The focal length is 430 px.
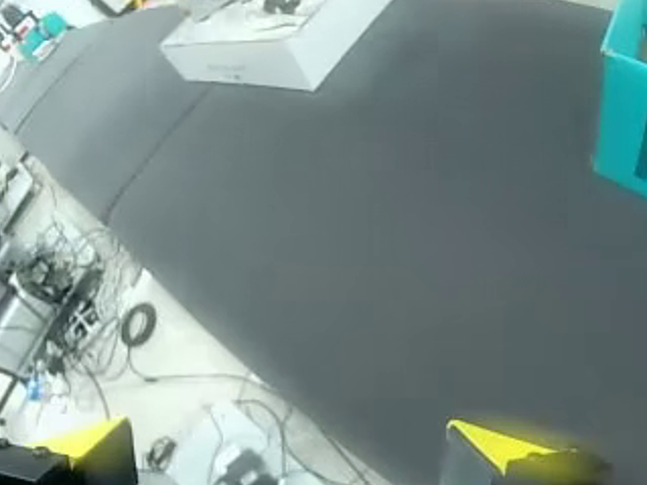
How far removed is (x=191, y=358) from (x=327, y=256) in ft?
3.745

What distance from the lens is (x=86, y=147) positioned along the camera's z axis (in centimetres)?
92.3

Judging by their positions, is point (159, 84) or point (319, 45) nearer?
point (319, 45)

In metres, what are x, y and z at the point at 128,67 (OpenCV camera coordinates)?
(-0.550, -0.515, 1.076)

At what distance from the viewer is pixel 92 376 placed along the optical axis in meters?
1.598

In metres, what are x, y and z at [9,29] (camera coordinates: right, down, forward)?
(-1.244, -0.904, 1.233)

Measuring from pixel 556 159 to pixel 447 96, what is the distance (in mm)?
172

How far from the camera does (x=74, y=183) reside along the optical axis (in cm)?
85.6

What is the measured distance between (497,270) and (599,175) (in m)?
0.163

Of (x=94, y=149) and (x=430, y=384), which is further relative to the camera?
(x=94, y=149)

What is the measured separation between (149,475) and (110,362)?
27.83 inches

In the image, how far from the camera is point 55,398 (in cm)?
163.3

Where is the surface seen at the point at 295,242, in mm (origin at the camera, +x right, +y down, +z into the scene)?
(-33, 0, 502)

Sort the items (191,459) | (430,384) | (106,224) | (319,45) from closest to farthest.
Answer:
(430,384), (319,45), (106,224), (191,459)

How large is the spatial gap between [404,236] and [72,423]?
1.776 meters

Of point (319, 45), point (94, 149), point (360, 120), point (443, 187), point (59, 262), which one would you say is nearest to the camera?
point (443, 187)

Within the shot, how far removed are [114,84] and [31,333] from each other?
136.7 cm

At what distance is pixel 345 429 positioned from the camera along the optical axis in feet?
1.214

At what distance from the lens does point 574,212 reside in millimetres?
381

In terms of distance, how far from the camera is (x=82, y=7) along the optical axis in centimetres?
377.3

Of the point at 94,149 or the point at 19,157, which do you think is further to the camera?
the point at 19,157

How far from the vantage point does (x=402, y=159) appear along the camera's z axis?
1.641 ft

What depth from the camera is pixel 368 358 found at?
39.8 centimetres
